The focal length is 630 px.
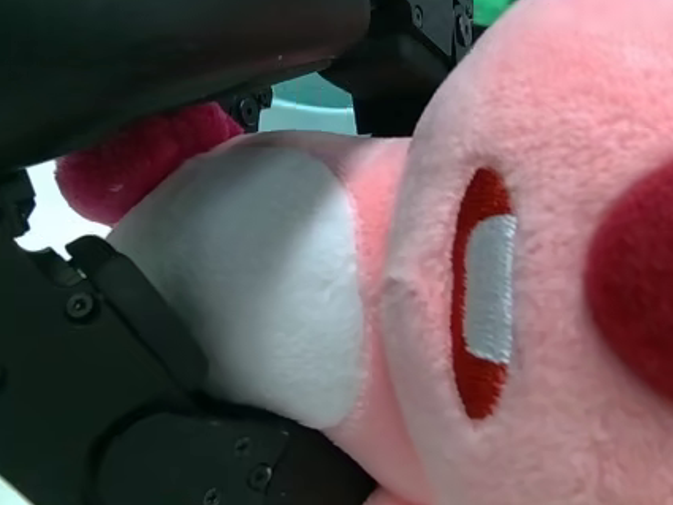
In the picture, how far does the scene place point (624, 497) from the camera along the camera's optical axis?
62 mm

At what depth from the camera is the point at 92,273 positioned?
0.08 meters

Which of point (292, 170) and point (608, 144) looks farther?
point (292, 170)

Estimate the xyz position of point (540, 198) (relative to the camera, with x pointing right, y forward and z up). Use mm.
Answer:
(22, 67, 6)

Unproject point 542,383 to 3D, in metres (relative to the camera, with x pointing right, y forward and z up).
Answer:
(0.022, 0.066, -0.014)

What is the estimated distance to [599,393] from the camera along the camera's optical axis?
2.47 inches

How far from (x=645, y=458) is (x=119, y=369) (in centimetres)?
6.3

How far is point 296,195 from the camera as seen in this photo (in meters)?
0.09

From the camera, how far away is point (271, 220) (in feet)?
0.30

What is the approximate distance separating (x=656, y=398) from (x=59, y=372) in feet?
0.23

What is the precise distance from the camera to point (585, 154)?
0.209 ft

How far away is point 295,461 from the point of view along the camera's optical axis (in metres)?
0.10

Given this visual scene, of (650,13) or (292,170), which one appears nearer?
(650,13)

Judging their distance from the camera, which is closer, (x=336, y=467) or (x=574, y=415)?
(x=574, y=415)

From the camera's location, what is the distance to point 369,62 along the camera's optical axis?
4.73 inches

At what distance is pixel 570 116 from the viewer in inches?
2.56

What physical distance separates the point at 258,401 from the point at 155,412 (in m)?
0.01

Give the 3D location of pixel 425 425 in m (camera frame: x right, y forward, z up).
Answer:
(0.011, 0.078, -0.021)

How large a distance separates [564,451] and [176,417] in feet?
0.17

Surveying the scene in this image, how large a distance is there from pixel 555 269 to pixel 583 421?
0.052 ft

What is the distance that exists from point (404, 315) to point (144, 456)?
40 mm
